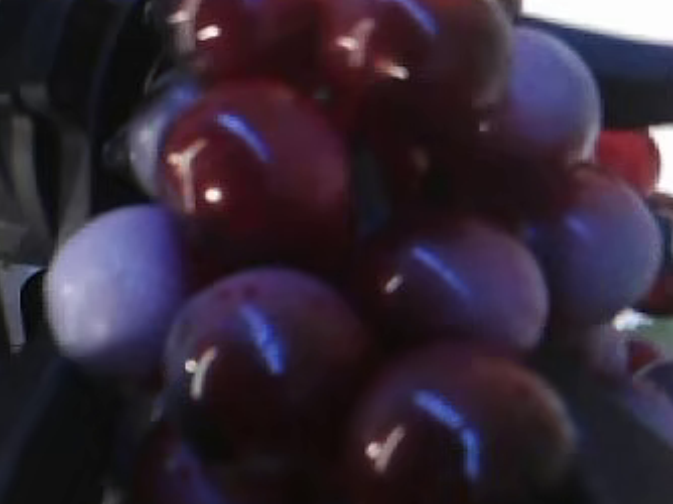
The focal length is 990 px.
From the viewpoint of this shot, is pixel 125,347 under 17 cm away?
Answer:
yes
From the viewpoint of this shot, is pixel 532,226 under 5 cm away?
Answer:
no
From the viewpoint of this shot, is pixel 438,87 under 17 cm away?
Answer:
yes
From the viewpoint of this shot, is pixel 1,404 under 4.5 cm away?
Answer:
no
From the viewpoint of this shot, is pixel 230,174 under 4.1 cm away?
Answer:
no
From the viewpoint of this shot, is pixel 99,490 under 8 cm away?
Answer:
no
